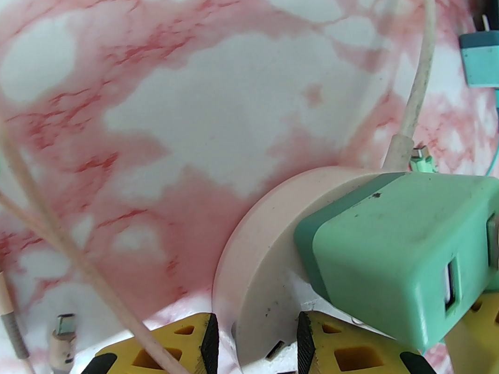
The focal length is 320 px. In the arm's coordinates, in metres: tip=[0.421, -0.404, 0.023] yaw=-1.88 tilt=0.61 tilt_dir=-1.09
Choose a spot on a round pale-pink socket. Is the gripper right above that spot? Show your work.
Round pale-pink socket: at (264, 256)
Where the gripper would land: (238, 314)
Offset right in the image ≈ 0.003 m
Offset up in the image ≈ 0.022 m
Image right, in the arm's axes = (cos(yaw), sin(yaw)) = (cos(-1.88), sin(-1.88)) = (-0.304, -0.953)
Image up, in the arm's axes = (-sin(yaw), cos(yaw)) = (0.953, -0.304)
Move = offset right · image right + offset up · image up = 0.003 · (-0.304, -0.953) + 0.022 · (0.953, -0.304) = (0.020, -0.010) m
New position = tip + move = (0.421, -0.404) + (0.020, -0.010) = (0.441, -0.414) m
Length of the move = √(0.020² + (-0.010)²) = 0.022 m
Lined up (within 0.02 m)? 0.022 ≥ 0.02, so no
